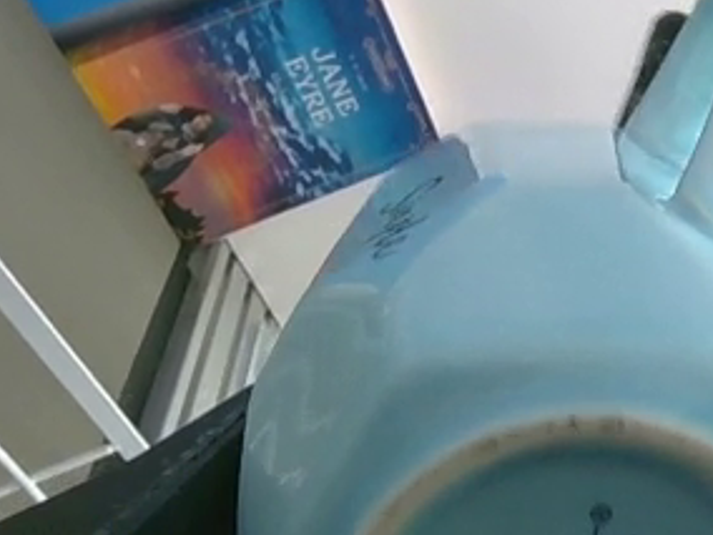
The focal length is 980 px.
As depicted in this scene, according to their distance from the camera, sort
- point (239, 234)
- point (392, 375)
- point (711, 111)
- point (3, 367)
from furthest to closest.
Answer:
point (239, 234) > point (3, 367) > point (711, 111) > point (392, 375)

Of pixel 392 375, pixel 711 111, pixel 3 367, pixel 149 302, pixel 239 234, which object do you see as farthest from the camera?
pixel 239 234

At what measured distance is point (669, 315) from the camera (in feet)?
0.274

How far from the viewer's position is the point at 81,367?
33.9cm

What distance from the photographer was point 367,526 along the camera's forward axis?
8.3 centimetres

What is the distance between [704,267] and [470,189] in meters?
0.028

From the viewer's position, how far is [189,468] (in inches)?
4.45

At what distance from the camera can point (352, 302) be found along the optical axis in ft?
0.325

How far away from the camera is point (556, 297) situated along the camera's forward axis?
86 millimetres

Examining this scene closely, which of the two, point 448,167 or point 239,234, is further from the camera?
point 239,234

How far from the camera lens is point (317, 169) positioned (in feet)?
2.333

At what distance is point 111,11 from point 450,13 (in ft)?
0.720

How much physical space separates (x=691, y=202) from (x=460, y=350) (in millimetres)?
36

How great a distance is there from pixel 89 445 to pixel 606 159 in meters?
0.474

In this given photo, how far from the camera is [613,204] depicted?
97mm

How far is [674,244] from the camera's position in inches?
3.64

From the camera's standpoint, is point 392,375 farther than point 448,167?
No

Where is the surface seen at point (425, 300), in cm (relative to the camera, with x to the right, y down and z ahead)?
(0.6, 0.3, 9.0)

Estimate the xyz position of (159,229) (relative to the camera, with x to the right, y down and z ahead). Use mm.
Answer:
(-129, -25, 700)

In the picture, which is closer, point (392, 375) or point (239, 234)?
point (392, 375)

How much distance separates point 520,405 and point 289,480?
25 millimetres

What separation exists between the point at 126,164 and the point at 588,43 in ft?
1.075

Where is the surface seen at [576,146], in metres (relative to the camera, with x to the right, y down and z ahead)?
(0.026, -0.015, 0.116)
